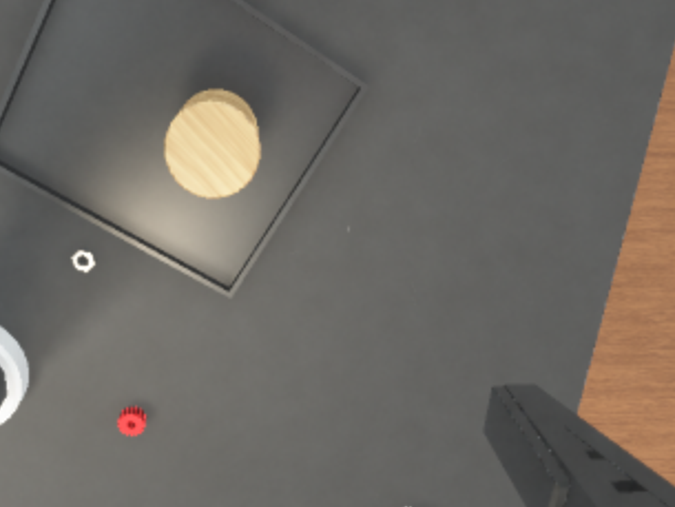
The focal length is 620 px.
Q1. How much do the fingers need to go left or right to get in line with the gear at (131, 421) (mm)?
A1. left: 72

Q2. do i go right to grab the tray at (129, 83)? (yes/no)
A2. no

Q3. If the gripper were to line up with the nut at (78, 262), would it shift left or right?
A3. left

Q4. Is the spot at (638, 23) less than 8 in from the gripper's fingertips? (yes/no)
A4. no

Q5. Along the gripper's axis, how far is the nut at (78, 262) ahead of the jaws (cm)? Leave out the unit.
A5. 31.8

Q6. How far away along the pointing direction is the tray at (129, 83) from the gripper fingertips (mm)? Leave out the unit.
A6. 322

